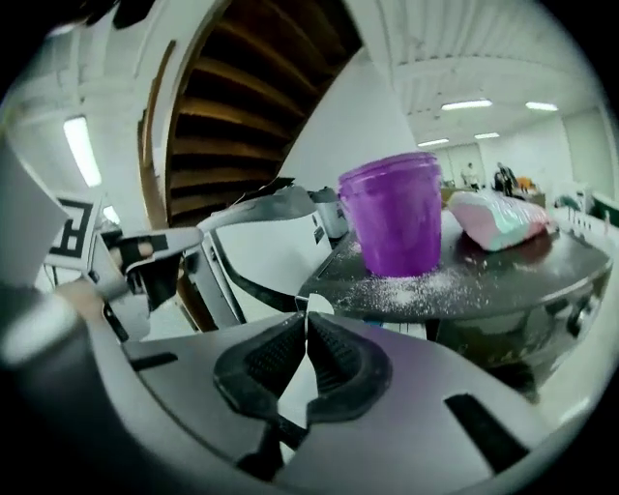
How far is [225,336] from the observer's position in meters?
0.06

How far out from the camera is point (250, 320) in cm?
52.0

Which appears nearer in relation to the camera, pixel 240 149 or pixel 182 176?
pixel 182 176

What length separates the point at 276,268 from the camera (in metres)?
0.46

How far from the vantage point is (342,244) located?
41.4 cm

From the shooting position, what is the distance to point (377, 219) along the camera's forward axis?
19.1cm

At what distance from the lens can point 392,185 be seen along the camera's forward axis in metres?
0.16

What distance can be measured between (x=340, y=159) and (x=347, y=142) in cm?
18.4

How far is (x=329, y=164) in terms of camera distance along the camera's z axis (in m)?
1.46

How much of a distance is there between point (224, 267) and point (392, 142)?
5.591ft

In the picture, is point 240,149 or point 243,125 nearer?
point 243,125

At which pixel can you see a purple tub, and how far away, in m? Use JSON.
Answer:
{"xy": [394, 215], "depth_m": 0.173}

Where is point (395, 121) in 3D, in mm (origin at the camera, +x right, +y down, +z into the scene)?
(851, -1189, 1068)

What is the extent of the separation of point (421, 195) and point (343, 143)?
151.4cm

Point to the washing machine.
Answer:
(513, 267)

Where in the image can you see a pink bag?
(499, 218)

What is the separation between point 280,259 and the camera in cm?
45.7

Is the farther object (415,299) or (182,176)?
(182,176)

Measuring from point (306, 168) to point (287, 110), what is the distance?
63.8cm

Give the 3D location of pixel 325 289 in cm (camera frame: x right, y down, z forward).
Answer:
(2.7, 7.8, 22.8)
